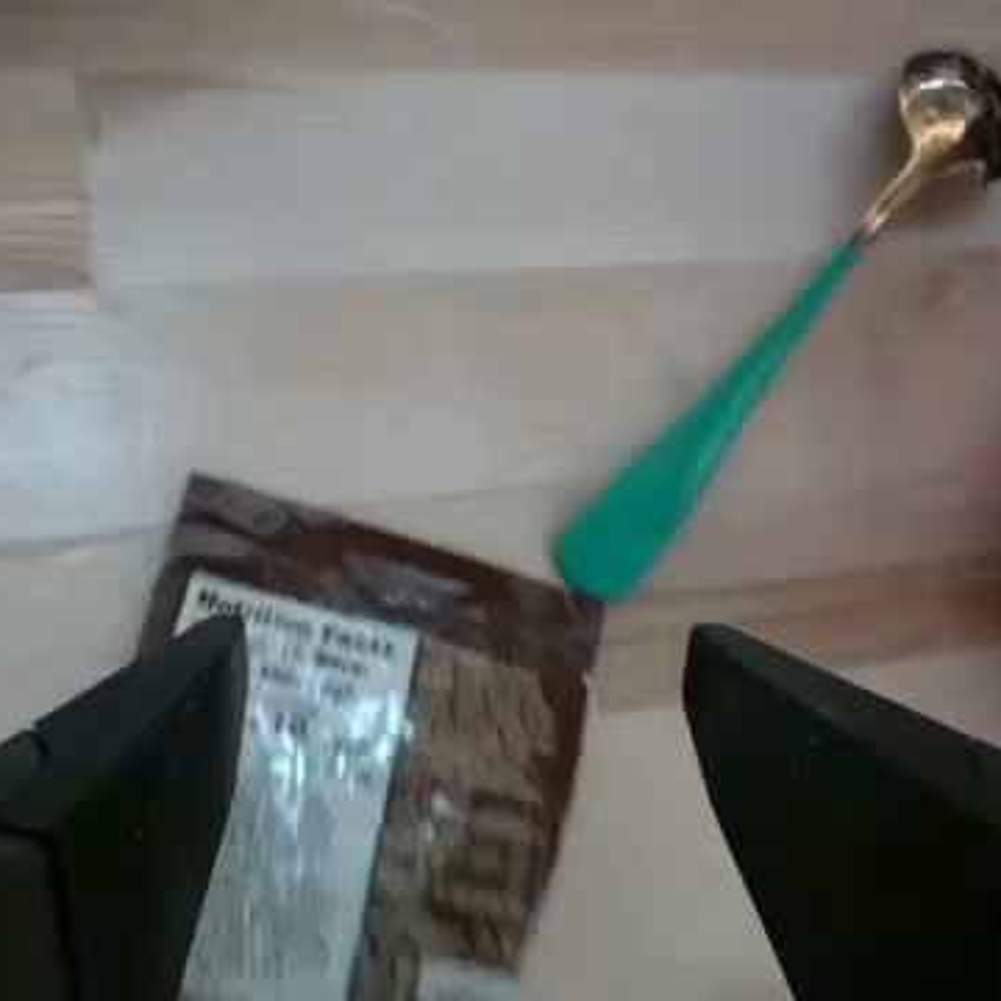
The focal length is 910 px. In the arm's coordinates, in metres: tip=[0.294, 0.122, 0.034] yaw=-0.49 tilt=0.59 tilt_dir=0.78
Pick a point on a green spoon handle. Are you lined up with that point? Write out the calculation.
Green spoon handle: pixel (618, 538)
Spot straight below the gripper: (394, 666)
Offset right in the picture ≈ 0.044 m
Offset up in the picture ≈ 0.024 m
Picture right, in the arm's axes = (cos(yaw), sin(yaw)) = (cos(-0.49), sin(-0.49)) = (0.882, -0.471)
Picture up, in the arm's axes = (-sin(yaw), cos(yaw)) = (0.471, 0.882)
Move = offset right · picture right + offset up · picture up = 0.044 · (0.882, -0.471) + 0.024 · (0.471, 0.882) = (0.050, 0.000) m
New position = tip + move = (0.294, 0.122) + (0.050, 0.000) = (0.344, 0.122) m
Length of the move = √(0.050² + 0.000²) = 0.050 m
Lined up (within 0.02 m)? 0.050 ≥ 0.02, so no
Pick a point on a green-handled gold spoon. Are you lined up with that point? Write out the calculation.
Green-handled gold spoon: pixel (957, 112)
Spot straight below the gripper: (394, 666)
Offset right in the picture ≈ 0.131 m
Offset up in the picture ≈ 0.123 m
Picture right, in the arm's axes = (cos(yaw), sin(yaw)) = (cos(-0.49), sin(-0.49)) = (0.882, -0.471)
Picture up, in the arm's axes = (-sin(yaw), cos(yaw)) = (0.471, 0.882)
Move = offset right · picture right + offset up · picture up = 0.131 · (0.882, -0.471) + 0.123 · (0.471, 0.882) = (0.173, 0.047) m
New position = tip + move = (0.294, 0.122) + (0.173, 0.047) = (0.467, 0.169) m
Length of the move = √(0.173² + 0.047²) = 0.179 m
Lined up (within 0.02 m)? 0.179 ≥ 0.02, so no
